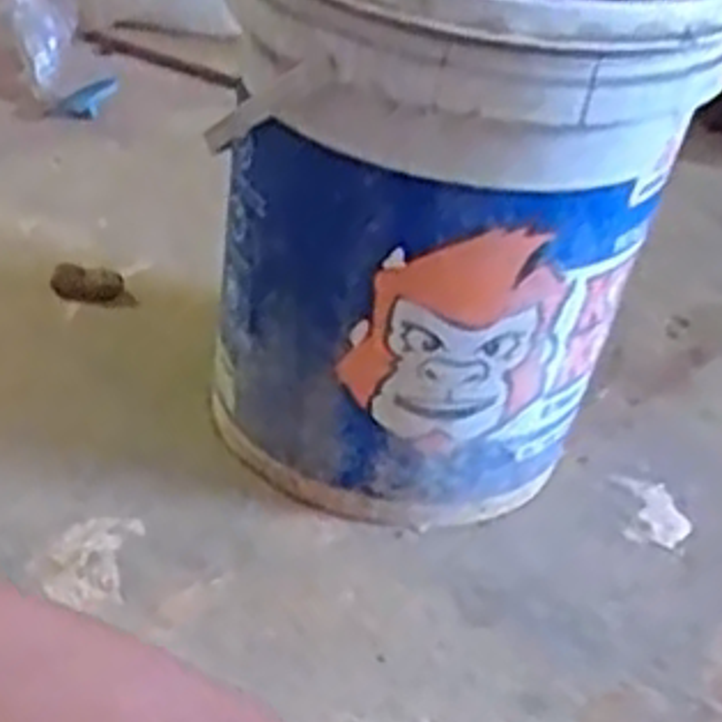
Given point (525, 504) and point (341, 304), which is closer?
point (341, 304)

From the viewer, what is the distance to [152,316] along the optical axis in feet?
3.677

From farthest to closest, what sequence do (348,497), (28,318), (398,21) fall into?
(28,318)
(348,497)
(398,21)

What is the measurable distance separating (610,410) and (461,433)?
0.254 m

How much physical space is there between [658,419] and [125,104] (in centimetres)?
73.6

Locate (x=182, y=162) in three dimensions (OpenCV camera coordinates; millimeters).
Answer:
(-196, -217, 1491)

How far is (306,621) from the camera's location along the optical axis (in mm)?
830

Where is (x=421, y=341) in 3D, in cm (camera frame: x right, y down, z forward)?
(3.7, -1.1, 85.7)

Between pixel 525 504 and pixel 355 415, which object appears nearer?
pixel 355 415

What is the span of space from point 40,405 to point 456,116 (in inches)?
16.08

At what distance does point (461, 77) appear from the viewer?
750 mm

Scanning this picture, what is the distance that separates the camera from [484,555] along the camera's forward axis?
94.0 centimetres

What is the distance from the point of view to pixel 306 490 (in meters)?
0.940

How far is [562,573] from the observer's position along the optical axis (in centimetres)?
93.1

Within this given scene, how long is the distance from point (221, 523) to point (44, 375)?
22.1 centimetres

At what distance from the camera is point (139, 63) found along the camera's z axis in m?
1.537

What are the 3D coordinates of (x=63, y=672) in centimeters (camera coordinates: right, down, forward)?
(-9.1, 9.6, 40.1)

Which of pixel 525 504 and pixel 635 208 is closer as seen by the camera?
pixel 635 208

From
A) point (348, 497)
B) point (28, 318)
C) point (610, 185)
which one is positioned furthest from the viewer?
point (28, 318)

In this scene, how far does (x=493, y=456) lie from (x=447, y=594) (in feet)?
0.324

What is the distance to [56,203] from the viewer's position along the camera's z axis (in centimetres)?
124.8

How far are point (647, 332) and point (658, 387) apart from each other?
6.4 cm

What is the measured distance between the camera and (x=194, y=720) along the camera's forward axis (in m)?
0.402
